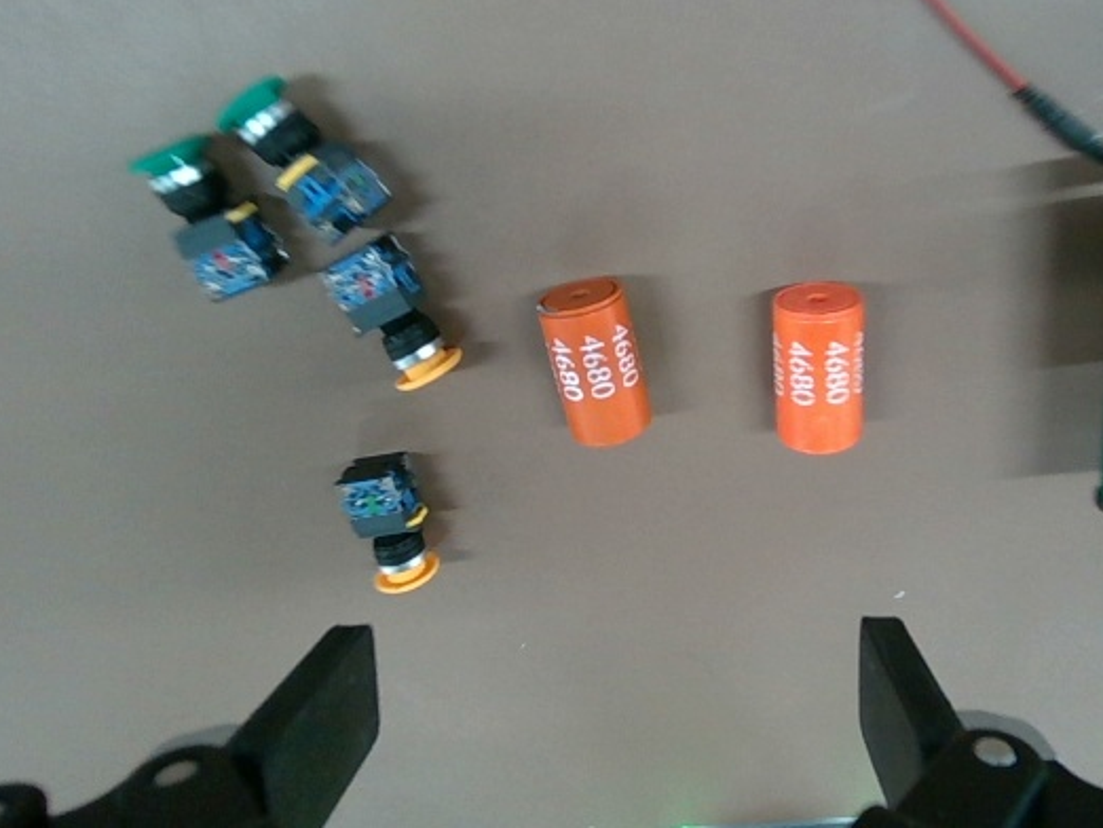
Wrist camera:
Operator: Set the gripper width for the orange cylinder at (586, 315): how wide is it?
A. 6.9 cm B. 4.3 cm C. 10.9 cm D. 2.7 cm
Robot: B
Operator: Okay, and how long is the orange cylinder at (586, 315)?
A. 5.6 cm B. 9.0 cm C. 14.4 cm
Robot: B
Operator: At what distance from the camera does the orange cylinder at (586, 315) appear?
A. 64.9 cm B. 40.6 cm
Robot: B
